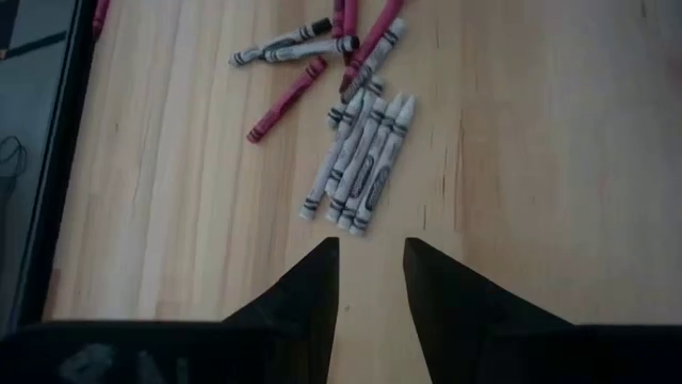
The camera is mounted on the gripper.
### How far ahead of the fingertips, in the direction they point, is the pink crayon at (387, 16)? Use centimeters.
About 15.6 centimeters

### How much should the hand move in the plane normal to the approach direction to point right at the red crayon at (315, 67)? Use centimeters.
3.0 centimeters to the left; 5.7 centimeters up

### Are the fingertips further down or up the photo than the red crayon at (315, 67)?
Down

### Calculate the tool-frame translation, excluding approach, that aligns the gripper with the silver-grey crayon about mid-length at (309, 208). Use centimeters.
3.2 centimeters to the left; 2.9 centimeters down

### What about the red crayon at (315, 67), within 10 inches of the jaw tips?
Yes

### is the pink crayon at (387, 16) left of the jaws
No

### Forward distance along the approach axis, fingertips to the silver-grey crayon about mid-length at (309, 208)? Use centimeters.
About 11.0 centimeters

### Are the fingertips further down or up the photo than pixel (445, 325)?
Up

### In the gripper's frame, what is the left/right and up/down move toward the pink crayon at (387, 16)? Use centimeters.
1.8 centimeters to the right; 8.8 centimeters up

